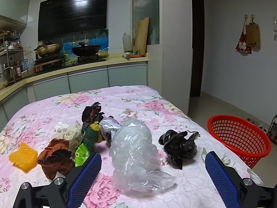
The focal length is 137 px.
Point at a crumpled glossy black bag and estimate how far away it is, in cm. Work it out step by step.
Position in the image: (178, 147)
Edges: (177, 169), (179, 132)
Size in the image = sqrt((179 - 177)**2 + (169 - 132)**2) = 37 px
Actual size ~ 6.1 cm
Depth = focal length * actual size / size in the image = 137 * 6.1 / 37 = 22.6 cm
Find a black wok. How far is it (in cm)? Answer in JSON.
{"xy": [86, 50], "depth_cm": 108.9}
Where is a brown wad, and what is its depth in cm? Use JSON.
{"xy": [56, 158], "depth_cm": 15.2}
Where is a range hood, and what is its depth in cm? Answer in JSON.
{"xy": [72, 15], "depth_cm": 101.0}
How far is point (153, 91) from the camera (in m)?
0.566
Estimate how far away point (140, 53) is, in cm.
123.7
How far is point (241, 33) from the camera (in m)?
1.389
